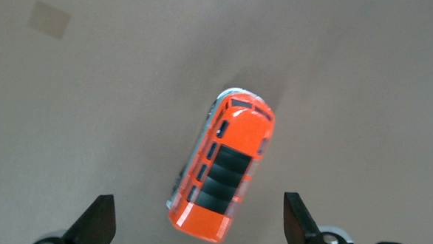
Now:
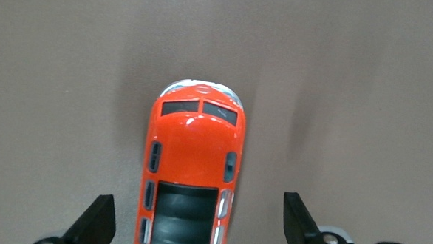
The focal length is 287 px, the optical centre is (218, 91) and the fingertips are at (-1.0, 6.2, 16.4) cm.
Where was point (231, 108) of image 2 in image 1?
[269, 113]
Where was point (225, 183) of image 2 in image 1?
[258, 155]
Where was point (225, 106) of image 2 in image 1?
[266, 111]
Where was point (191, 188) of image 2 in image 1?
[238, 152]
